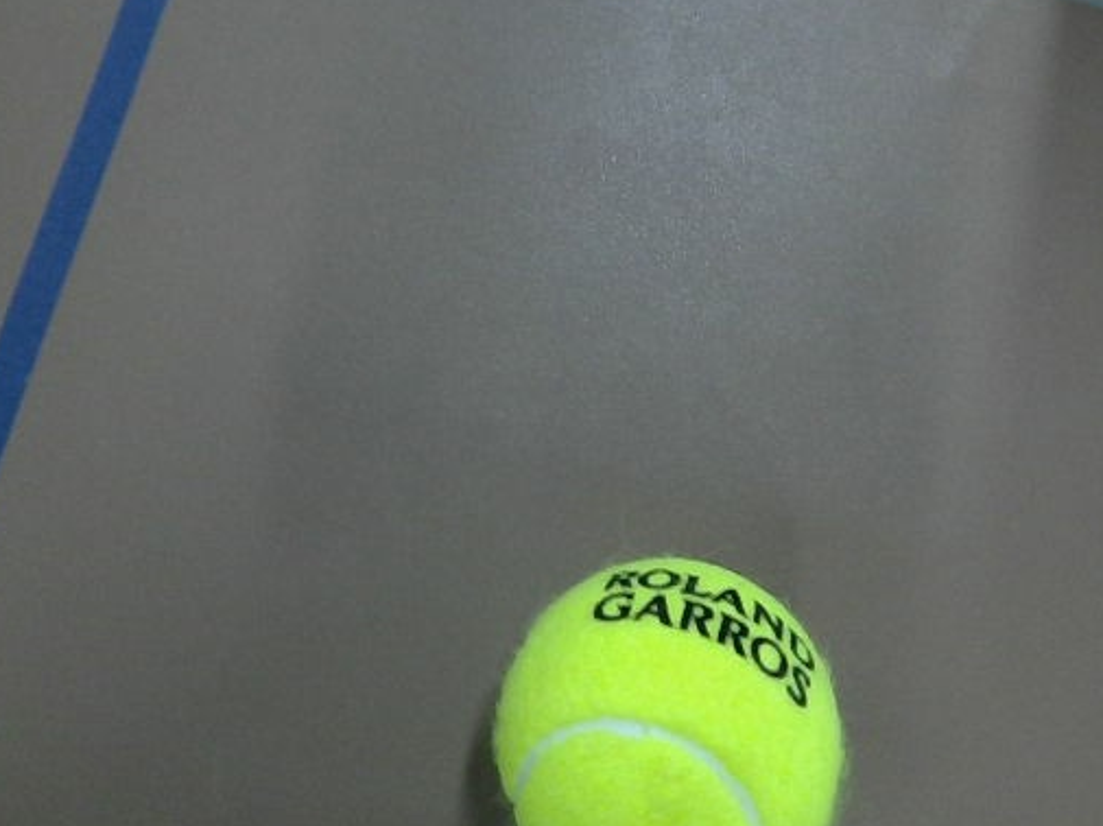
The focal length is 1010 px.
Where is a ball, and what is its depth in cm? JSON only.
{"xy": [671, 737], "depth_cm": 17.7}
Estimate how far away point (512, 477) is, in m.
0.244
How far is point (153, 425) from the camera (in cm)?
23.7
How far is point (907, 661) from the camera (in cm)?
24.5
